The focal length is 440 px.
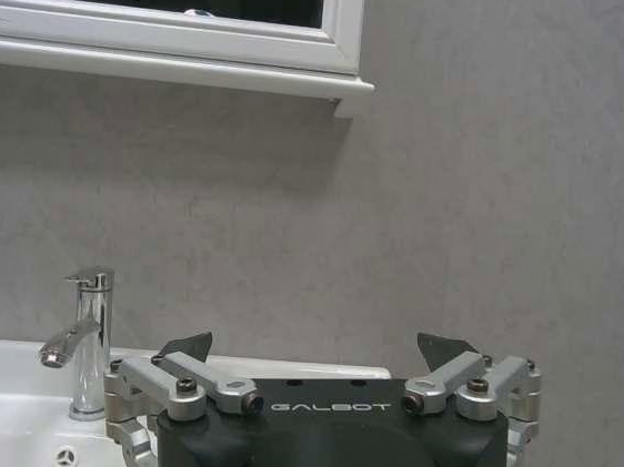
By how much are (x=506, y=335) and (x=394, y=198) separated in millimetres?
276

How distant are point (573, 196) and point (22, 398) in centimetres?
85.3

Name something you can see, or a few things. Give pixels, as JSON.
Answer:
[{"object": "chrome tap", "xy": [83, 345]}]

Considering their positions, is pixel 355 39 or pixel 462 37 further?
pixel 462 37

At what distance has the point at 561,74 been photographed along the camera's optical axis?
678 mm

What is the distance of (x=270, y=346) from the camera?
2.093 feet

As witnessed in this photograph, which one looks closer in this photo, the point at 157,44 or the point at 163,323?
the point at 157,44

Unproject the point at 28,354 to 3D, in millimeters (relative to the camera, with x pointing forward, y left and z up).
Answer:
(580, 396, -169)

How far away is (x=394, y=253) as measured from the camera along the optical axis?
2.150ft

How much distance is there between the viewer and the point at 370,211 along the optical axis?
2.135 ft

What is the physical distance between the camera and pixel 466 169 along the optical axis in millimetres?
665

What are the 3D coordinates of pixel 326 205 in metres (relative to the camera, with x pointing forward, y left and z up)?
(0.644, -0.021, 0.041)

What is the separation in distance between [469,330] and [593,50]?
1.546ft

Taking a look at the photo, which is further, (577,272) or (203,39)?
(577,272)

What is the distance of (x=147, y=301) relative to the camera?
0.619 metres

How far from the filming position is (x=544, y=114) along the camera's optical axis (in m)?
0.676

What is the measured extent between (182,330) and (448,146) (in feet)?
1.577

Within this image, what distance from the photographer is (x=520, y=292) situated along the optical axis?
0.675 m
